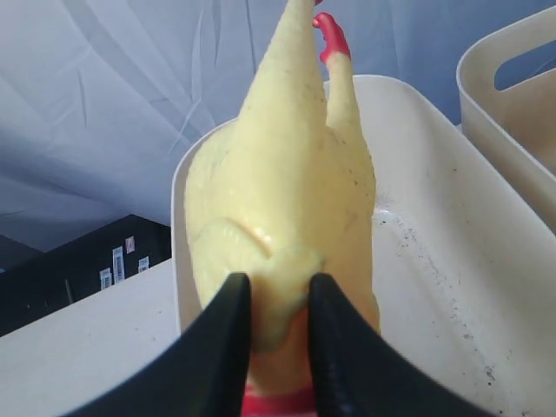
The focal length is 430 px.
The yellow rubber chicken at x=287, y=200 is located 3 centimeters from the end effector's fingertips.
